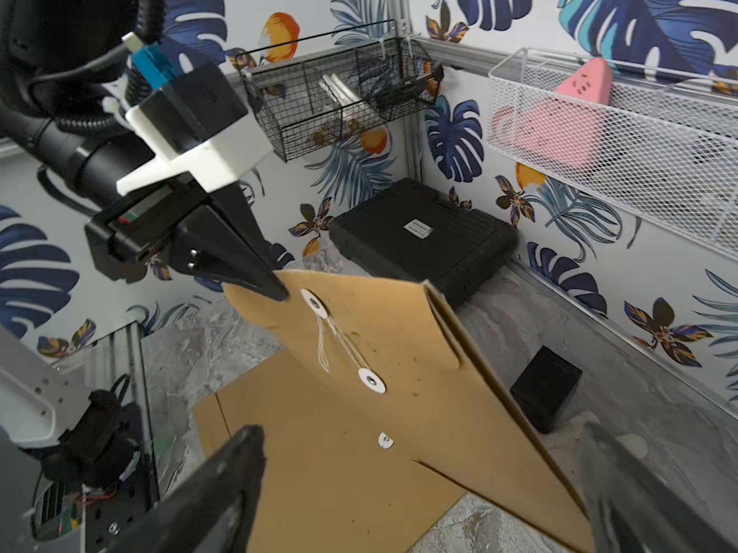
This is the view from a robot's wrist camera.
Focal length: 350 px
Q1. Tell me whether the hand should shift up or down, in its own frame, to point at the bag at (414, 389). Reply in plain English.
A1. In the gripper's own frame, pointing straight at the bag at (414, 389) requires the gripper to move down.

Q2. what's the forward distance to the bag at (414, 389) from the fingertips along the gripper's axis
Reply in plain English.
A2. Ignoring sideways offset, the bag at (414, 389) is ahead of the fingertips along the tool axis by 8.1 cm.

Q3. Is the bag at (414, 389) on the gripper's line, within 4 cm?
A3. Nope.

